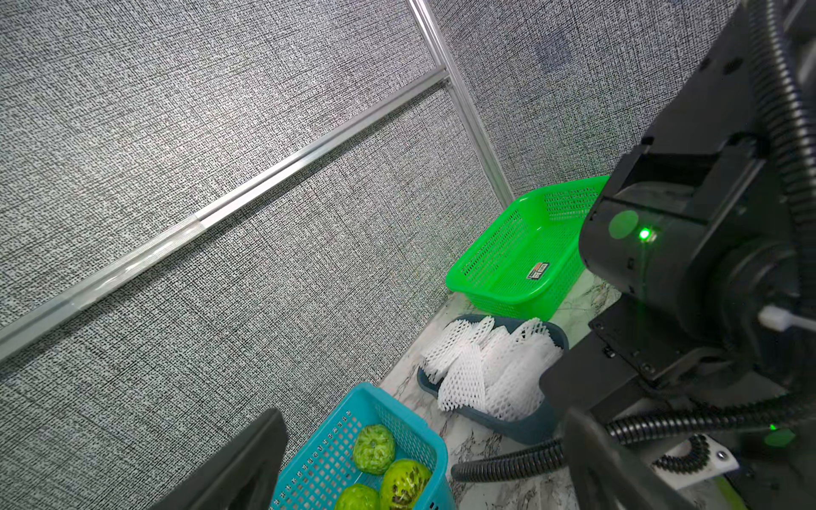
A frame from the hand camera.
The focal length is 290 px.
hand-frame displacement to the dark tray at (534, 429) - right: 0.141 m, down: 0.239 m, forward: 0.159 m
gap fingertips the green custard apple at (375, 447) - 0.410 m
